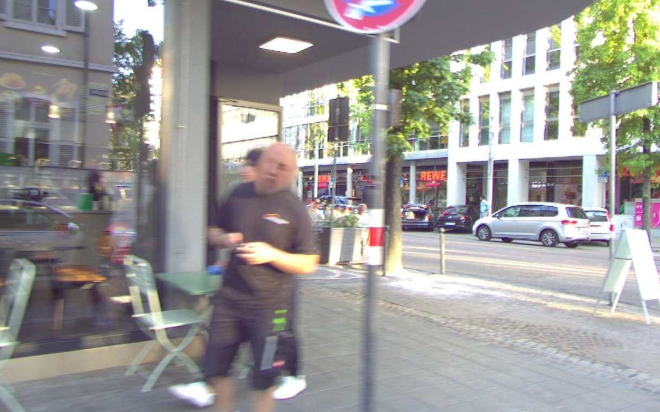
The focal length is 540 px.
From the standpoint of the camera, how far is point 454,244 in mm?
19081

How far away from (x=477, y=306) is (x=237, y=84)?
4.40 m

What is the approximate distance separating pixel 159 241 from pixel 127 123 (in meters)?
1.41

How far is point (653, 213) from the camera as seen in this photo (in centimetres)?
2437

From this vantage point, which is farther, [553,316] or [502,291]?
[502,291]

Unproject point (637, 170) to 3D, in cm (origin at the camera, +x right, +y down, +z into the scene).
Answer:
(1193, -136, 2242)

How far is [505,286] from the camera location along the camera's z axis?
9896 mm

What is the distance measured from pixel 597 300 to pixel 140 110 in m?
7.79

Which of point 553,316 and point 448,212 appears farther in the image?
point 448,212

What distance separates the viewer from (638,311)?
732 cm

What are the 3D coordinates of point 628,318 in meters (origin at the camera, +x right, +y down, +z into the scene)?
(3.90, 1.43, 7.56)

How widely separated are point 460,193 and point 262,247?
32388 mm

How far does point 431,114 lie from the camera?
11.4m

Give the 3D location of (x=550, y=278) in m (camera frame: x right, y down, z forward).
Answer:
(4.53, 1.45, 11.69)

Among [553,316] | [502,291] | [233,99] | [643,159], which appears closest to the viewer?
[233,99]

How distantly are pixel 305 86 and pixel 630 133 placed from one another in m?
15.8

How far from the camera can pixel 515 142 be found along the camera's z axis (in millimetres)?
30186

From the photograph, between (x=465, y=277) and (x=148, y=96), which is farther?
(x=465, y=277)

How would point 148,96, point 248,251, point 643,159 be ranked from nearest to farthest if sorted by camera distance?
point 248,251 → point 148,96 → point 643,159

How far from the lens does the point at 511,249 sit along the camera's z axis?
17861 millimetres

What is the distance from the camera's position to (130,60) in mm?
4898

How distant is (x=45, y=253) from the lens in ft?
23.6

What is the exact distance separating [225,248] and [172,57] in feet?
7.23
